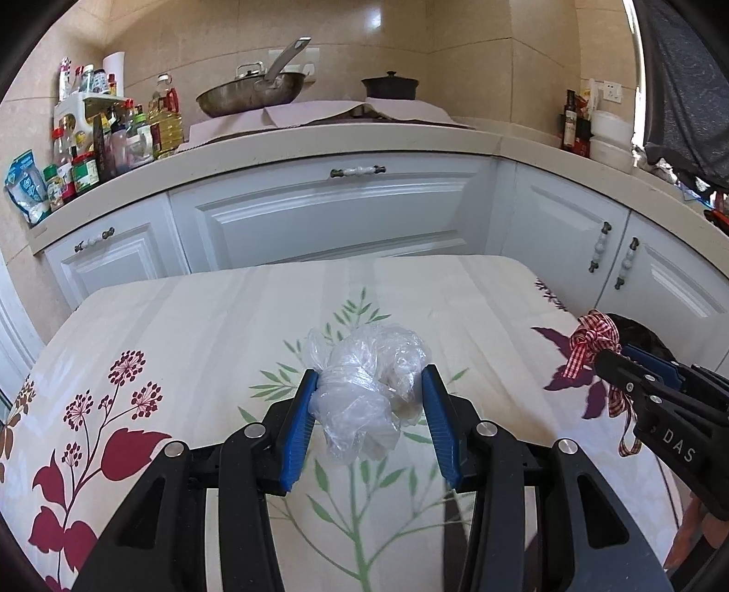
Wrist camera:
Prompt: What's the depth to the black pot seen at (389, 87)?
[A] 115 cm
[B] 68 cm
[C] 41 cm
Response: B

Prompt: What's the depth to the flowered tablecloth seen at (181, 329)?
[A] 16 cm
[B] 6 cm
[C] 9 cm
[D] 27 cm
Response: D

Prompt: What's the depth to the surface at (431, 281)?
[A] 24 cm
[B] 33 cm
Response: B

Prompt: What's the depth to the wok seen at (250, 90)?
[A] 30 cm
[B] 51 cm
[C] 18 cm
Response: B

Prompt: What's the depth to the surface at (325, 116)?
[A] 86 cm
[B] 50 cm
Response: B

